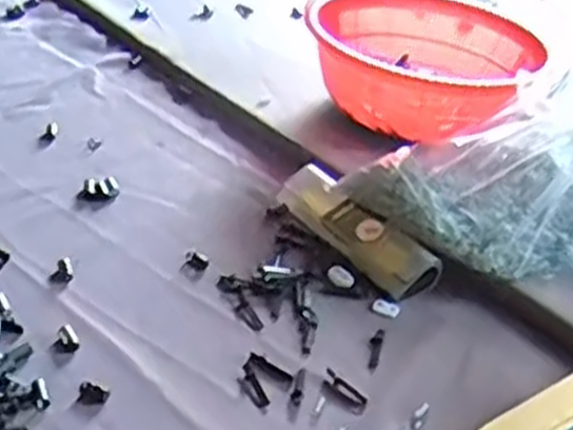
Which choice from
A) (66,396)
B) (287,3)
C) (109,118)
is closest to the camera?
(66,396)

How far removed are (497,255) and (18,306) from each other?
14.21 inches

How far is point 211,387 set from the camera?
1.778ft

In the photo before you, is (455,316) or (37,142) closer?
(455,316)

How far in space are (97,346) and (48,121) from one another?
33.4cm

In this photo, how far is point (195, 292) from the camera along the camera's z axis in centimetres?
63.4

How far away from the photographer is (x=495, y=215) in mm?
682

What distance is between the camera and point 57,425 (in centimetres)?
49.5

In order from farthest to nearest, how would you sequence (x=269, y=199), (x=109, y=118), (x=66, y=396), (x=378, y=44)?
1. (x=378, y=44)
2. (x=109, y=118)
3. (x=269, y=199)
4. (x=66, y=396)

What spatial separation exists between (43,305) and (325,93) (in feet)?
1.29

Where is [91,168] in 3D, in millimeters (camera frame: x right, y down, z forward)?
(-177, -42, 758)

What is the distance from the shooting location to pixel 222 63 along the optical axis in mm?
979

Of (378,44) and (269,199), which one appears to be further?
(378,44)

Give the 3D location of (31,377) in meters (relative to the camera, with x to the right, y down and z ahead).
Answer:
(-0.162, 0.103, 0.524)

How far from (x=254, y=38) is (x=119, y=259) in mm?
466

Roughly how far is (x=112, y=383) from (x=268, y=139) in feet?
1.18

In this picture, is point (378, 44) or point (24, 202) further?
point (378, 44)

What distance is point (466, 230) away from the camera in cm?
66.7

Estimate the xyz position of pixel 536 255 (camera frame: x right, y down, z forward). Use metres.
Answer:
(0.194, 0.032, 0.674)

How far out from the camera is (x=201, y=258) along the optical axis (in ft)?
2.17

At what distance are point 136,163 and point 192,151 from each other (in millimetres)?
61

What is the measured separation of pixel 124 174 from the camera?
2.489 ft

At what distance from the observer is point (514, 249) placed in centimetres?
66.8
